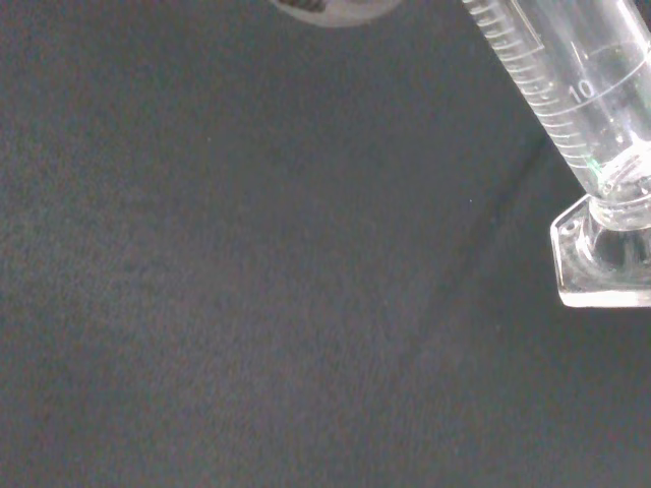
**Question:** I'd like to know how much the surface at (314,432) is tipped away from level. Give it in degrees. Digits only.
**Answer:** 0

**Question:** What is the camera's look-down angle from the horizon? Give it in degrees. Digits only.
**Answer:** 68

